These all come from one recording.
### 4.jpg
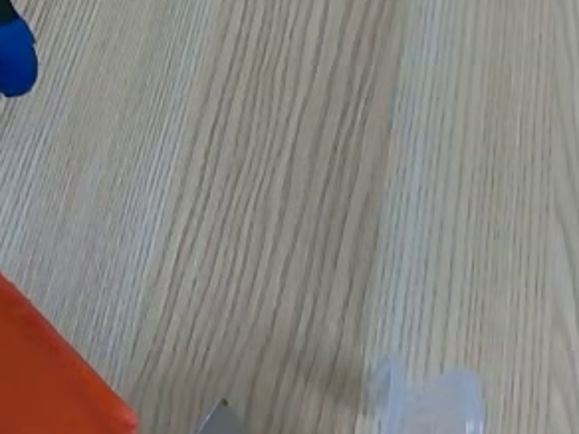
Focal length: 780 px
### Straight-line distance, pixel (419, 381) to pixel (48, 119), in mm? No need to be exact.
177

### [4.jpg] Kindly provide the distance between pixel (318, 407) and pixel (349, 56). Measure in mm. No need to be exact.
164

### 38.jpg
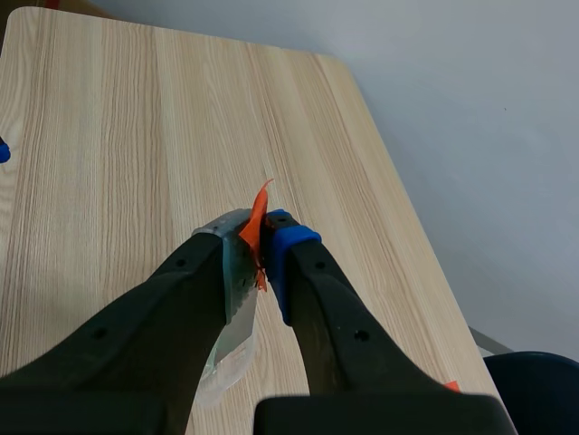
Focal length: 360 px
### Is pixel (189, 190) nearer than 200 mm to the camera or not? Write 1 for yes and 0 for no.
0

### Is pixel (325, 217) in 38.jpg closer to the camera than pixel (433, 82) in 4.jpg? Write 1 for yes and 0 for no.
0

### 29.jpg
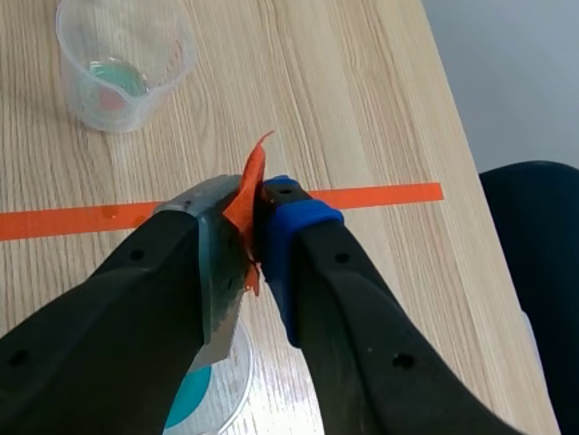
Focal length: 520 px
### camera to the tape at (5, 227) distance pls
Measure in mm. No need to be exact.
371

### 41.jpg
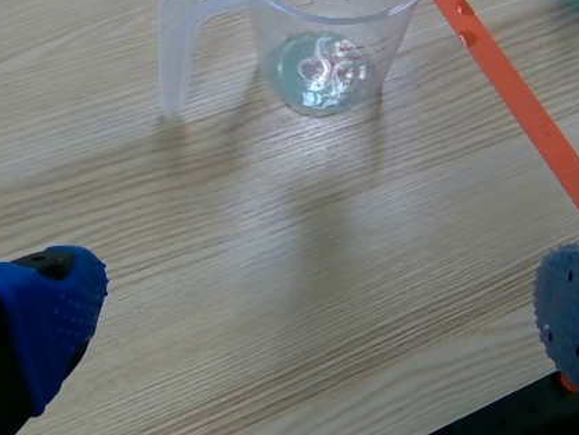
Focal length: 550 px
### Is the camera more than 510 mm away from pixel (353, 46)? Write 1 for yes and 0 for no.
0

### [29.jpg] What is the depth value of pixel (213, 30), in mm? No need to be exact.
493

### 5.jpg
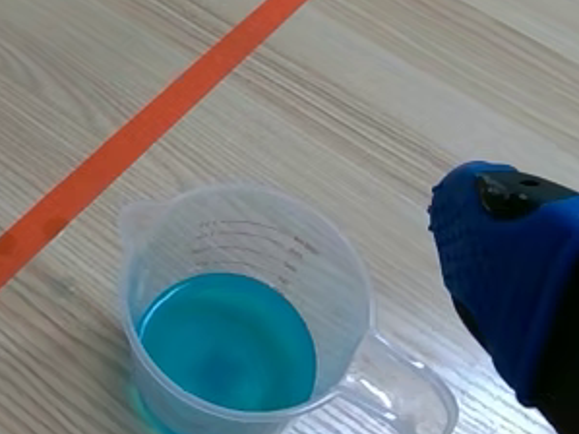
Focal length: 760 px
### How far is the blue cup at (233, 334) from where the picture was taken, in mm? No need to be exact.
331

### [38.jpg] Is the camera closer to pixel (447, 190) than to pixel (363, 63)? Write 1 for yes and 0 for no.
0

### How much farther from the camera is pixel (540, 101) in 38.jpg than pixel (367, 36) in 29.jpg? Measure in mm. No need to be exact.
111

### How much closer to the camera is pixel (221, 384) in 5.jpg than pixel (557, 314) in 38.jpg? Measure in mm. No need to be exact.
790

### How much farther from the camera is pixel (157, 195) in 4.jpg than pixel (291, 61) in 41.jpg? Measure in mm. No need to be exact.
47

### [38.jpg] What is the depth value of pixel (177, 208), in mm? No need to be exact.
455

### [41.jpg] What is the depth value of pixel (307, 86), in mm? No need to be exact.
292

